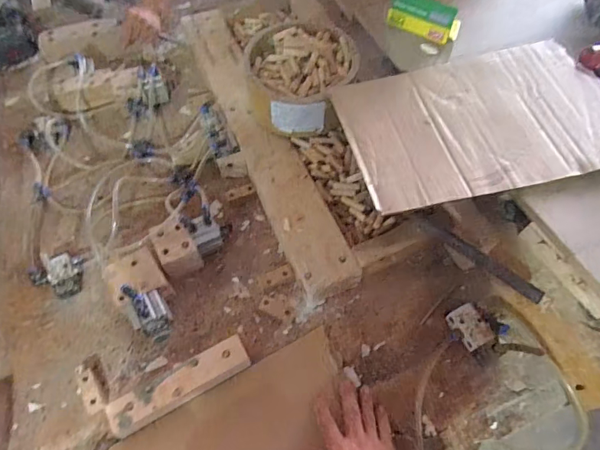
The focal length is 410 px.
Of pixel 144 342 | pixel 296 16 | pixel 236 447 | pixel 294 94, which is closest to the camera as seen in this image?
pixel 236 447

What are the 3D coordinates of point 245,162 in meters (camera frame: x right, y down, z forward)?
(-0.109, -0.125, 0.821)

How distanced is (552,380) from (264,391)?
1.473 ft

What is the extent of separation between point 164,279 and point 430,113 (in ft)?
1.719

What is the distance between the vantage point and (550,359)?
634 mm

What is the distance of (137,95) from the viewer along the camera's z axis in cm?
89.0

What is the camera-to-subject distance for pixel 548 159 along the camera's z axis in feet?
2.082

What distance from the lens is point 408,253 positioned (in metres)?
0.732

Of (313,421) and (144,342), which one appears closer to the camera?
(313,421)

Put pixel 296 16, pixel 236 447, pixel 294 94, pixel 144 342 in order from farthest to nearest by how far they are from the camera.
pixel 296 16
pixel 294 94
pixel 144 342
pixel 236 447

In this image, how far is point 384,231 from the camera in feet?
2.410

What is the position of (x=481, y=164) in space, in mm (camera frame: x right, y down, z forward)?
(282, -94, 637)

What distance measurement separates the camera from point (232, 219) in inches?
31.10

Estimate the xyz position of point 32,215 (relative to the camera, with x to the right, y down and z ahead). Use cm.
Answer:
(-50.8, -1.7, 77.7)

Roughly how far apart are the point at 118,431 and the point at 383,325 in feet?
1.427

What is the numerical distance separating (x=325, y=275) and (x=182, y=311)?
25.3 centimetres

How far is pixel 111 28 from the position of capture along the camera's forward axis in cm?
100.9

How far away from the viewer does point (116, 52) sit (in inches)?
40.74

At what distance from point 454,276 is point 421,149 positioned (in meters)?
0.234

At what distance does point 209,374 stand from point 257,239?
10.37 inches

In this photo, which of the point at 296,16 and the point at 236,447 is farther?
the point at 296,16

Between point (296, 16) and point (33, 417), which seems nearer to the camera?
point (33, 417)

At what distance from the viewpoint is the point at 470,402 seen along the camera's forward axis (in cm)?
63.2
